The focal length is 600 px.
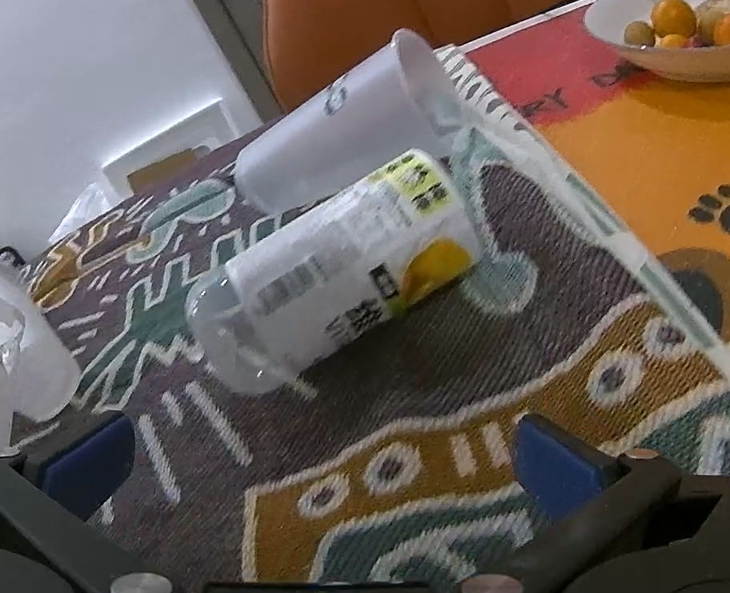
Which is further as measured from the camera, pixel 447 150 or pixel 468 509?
pixel 447 150

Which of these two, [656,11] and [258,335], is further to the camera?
[656,11]

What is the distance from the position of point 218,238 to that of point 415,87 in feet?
0.640

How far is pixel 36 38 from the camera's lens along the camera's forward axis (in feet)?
4.856

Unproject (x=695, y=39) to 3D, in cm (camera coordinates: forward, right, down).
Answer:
(32.4, 22.1, -16.5)

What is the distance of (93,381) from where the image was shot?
1.161 feet

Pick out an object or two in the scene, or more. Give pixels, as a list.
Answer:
- fruit bowl [710, 18]

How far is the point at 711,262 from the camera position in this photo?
9.11 inches

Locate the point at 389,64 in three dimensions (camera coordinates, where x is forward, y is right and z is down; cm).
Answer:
(31.4, 1.5, -12.8)

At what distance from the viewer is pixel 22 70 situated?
1522 mm

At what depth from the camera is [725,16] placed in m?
0.308

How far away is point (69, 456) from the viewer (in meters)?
0.101

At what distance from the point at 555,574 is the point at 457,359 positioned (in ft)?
0.589

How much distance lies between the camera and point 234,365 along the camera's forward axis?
0.250m

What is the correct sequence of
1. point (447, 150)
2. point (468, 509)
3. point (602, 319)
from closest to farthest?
point (468, 509)
point (602, 319)
point (447, 150)

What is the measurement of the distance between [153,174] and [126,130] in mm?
165

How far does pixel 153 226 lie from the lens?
0.505 m

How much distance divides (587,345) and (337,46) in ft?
2.164
